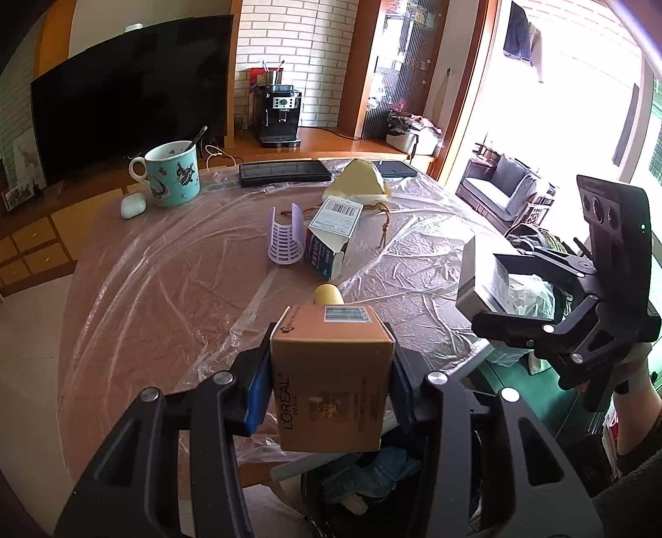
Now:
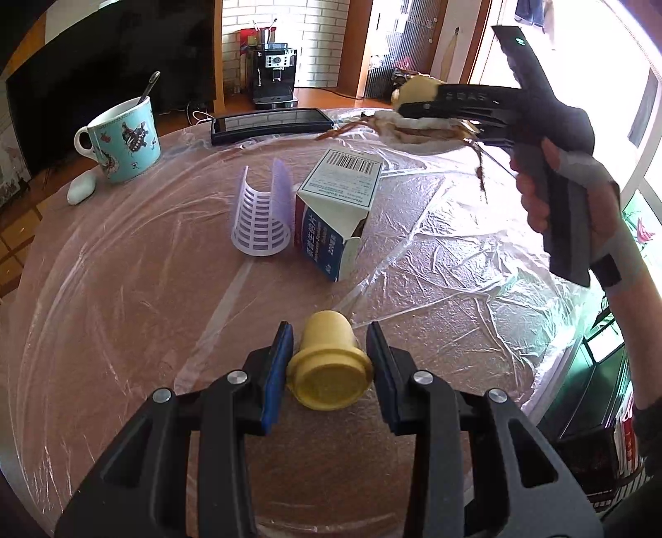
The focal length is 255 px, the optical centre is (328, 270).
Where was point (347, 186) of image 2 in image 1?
[337, 223]
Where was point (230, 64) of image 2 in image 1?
[239, 101]
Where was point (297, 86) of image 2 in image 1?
[300, 125]
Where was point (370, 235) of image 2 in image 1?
[352, 255]
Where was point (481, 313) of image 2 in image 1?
[427, 304]
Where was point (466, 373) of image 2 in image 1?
[412, 337]
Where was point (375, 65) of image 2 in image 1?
[373, 106]
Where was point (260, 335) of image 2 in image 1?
[284, 307]
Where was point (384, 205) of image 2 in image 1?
[363, 236]
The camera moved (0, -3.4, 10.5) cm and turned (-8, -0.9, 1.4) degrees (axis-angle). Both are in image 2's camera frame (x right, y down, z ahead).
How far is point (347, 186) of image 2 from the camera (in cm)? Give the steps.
In image 1: (337, 223)
Lens distortion: small
Without the rotation = (337, 223) rotated by (8, 0.9, -1.4) degrees = (340, 185)
Shift in x = 340 − 347 = -7 px, too small to triangulate
Estimated depth ≈ 15.5 cm
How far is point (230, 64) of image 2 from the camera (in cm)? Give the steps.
In image 1: (239, 101)
Lens distortion: too large to triangulate
Estimated depth ≈ 107.4 cm
